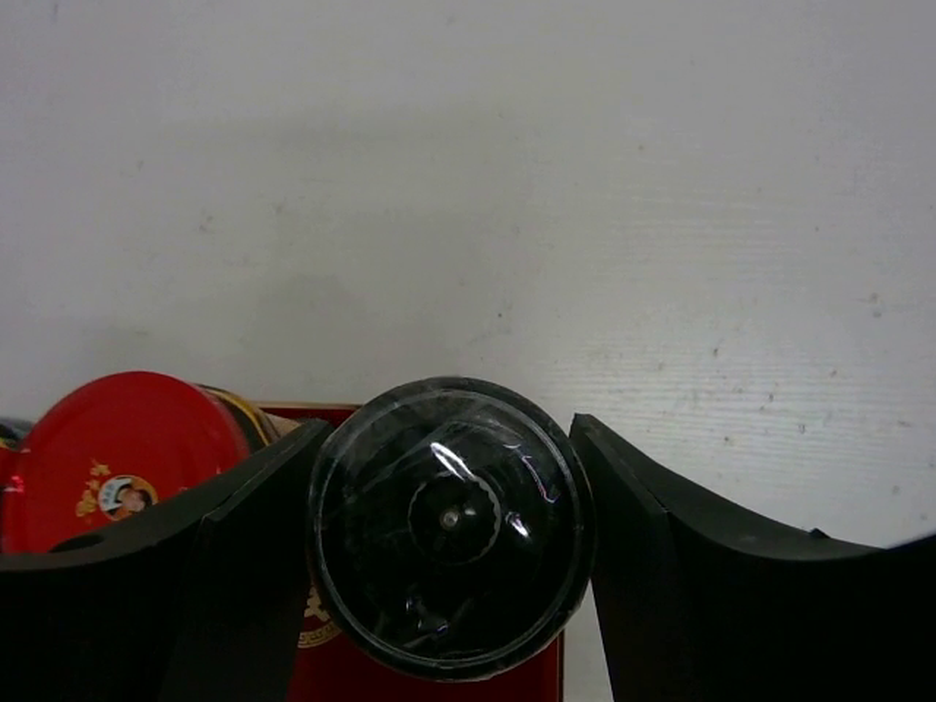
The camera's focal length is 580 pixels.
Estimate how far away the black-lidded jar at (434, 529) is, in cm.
12.2
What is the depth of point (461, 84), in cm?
31.5
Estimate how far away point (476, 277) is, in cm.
29.0
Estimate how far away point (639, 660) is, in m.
0.093
